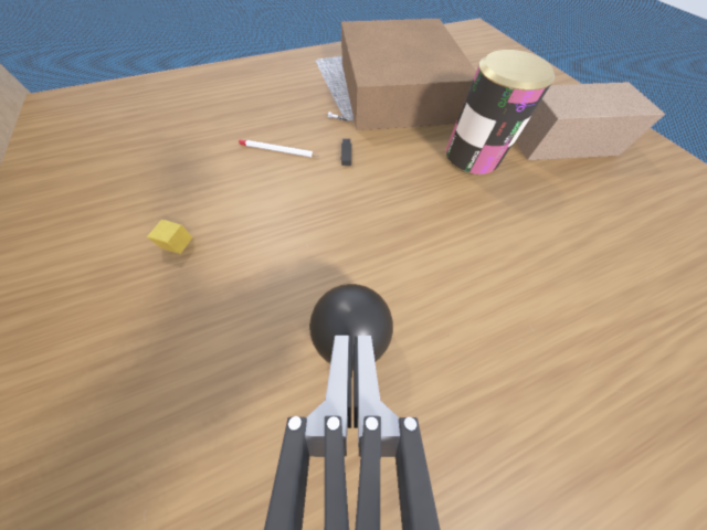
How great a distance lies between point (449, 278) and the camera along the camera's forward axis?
0.845 ft

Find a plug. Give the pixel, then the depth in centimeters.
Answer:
[346,151], 33.5 centimeters

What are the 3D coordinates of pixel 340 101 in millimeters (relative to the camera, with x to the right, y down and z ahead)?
(-21, -270, 407)

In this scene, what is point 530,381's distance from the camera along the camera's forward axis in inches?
8.36

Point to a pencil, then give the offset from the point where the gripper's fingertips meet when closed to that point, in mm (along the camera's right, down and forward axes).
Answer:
(277, 148), offset (-104, -208, 199)

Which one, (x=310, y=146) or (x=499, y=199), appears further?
(x=310, y=146)

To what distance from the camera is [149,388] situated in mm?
206

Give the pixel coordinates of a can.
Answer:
[497,108]

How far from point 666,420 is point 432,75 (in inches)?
16.91

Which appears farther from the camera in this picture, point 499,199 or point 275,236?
point 499,199

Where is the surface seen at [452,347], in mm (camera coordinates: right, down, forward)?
(90, 75, 225)

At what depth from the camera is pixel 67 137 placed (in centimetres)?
35.4

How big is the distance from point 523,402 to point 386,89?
37.8 centimetres

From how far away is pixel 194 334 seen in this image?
22.7cm

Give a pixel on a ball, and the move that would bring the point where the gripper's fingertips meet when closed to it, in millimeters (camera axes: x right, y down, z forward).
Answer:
[350,319], offset (-2, -10, 26)

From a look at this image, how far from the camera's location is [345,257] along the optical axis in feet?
0.877

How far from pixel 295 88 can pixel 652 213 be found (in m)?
0.536

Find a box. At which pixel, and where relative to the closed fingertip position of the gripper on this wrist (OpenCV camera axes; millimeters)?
[587,122], offset (284, -221, 158)

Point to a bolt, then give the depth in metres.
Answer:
(336, 117), 0.379 metres

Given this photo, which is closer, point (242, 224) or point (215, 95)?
point (242, 224)

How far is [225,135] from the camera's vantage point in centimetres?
36.2

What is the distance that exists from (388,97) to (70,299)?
42.5 cm

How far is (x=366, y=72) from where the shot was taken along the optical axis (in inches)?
13.20
